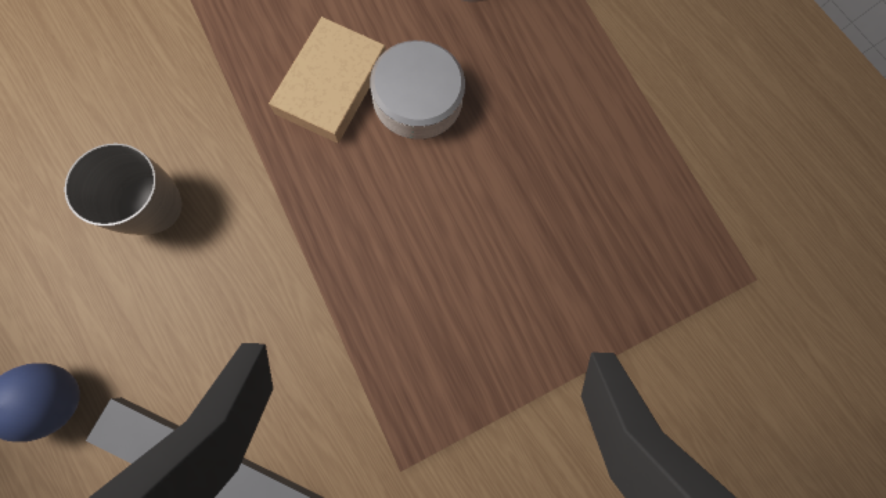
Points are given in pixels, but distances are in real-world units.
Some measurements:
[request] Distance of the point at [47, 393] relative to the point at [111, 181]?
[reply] ~17 cm.
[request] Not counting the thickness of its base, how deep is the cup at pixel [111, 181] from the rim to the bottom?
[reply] ~5 cm.
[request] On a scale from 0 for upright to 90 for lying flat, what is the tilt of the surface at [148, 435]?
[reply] ~90°.
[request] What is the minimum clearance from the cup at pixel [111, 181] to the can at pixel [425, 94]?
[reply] ~18 cm.
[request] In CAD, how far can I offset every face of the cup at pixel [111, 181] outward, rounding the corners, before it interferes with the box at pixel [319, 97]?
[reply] ~10 cm.
